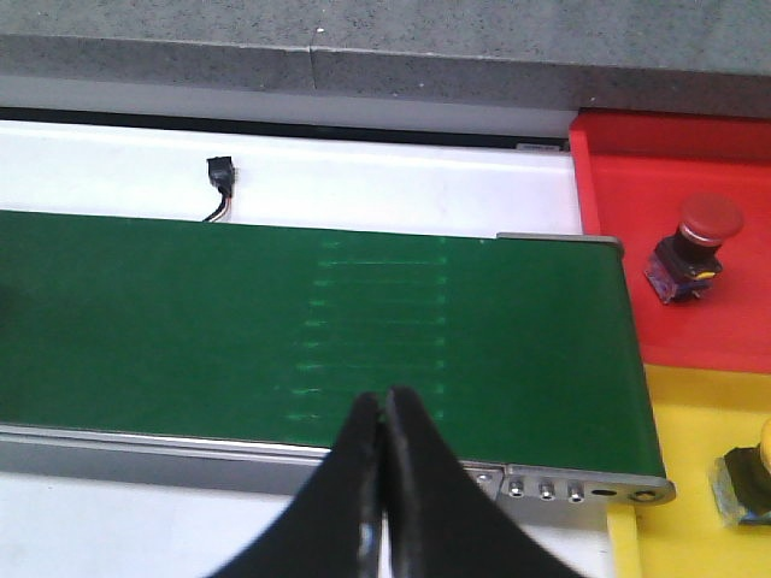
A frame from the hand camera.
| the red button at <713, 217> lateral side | right |
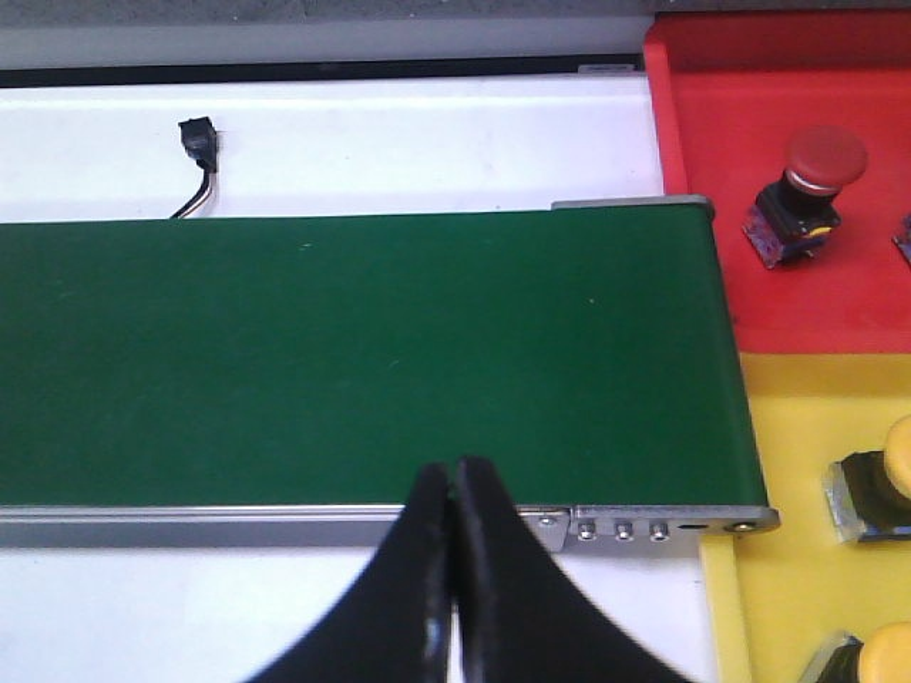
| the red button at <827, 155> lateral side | right |
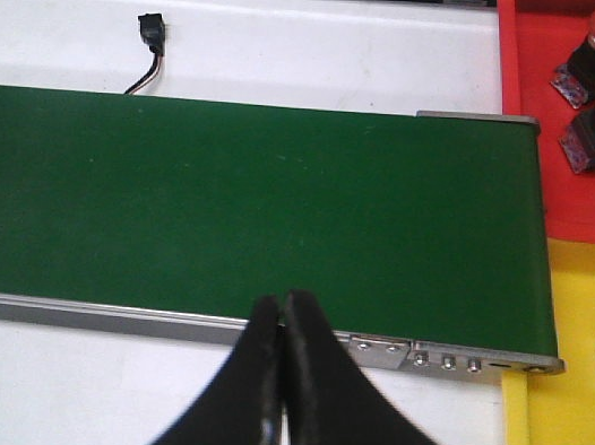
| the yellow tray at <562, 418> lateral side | right |
